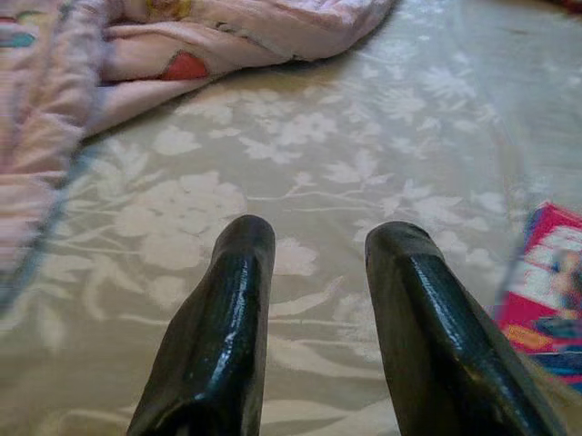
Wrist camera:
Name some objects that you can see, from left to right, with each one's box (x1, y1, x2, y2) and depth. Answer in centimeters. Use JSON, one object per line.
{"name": "pink quilted blanket", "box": [0, 0, 392, 273], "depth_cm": 37.0}
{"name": "pink red packet", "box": [496, 203, 582, 393], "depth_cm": 29.1}

